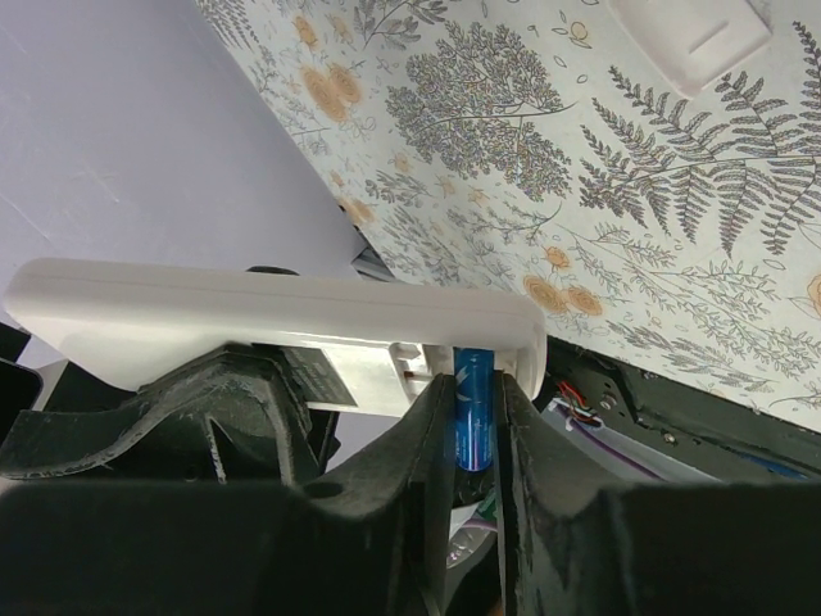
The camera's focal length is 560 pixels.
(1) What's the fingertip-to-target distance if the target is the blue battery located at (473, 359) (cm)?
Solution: 2.0 cm
